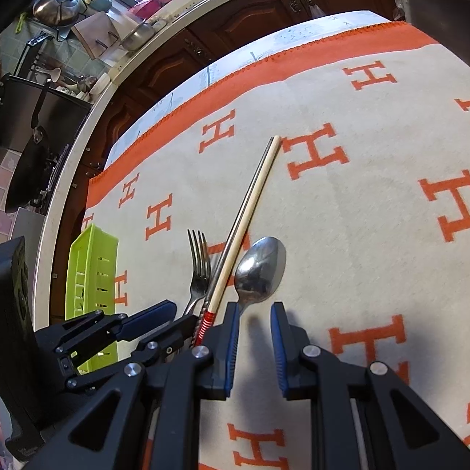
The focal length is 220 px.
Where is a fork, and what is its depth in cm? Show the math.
Position in the image: (201, 261)
Edge pixels: (196, 303), (200, 231)
Size in pixels = sqrt((200 - 196)^2 + (303 - 231)^2) = 72 px
True size: about 6.0 cm
Depth = focal length * true size / size in pixels = 220 * 6.0 / 72 = 18.3 cm
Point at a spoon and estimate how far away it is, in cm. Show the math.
Position in the image: (260, 268)
Edge pixels: (238, 263), (276, 289)
Size in pixels = sqrt((276 - 238)^2 + (289 - 263)^2) = 46 px
True size: about 3.0 cm
Depth = focal length * true size / size in pixels = 220 * 3.0 / 46 = 14.3 cm
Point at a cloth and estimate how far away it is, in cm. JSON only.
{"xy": [401, 199], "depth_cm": 11.6}
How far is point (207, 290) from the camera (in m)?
0.169
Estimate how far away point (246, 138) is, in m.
0.193
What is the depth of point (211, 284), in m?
0.166
